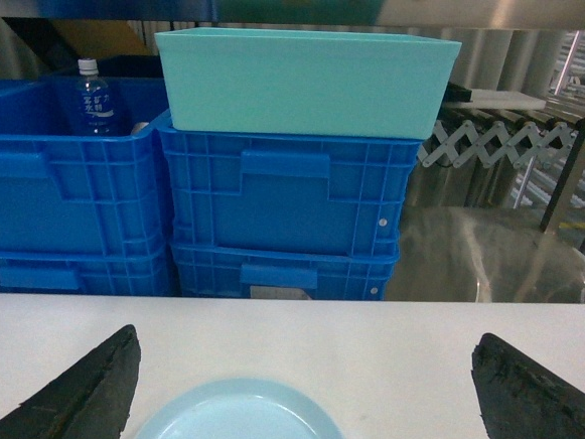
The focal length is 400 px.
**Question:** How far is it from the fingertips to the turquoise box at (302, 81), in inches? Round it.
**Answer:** My estimate: 15 inches.

